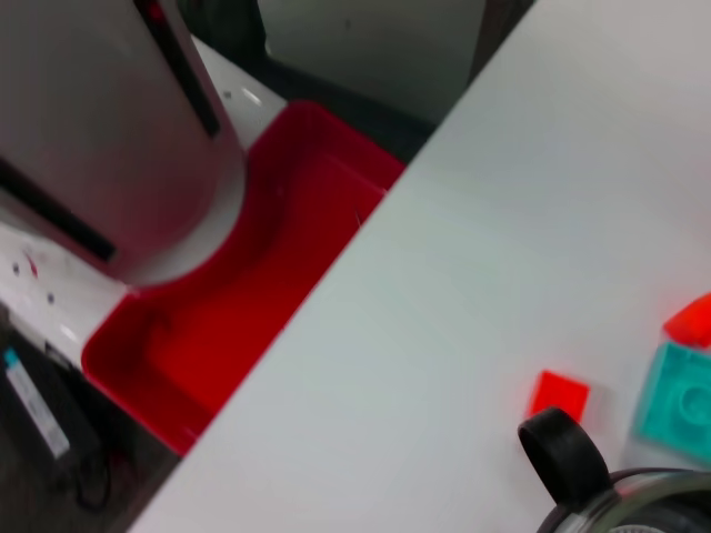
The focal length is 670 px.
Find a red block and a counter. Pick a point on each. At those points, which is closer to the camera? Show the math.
Red block: pixel (558, 393), depth ~ 21.9 cm
Counter: pixel (467, 279), depth ~ 24.1 cm
Depths: 21.9 < 24.1
Closer to the camera: red block
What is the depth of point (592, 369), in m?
0.230
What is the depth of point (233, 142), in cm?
69.0
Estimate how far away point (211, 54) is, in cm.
86.2
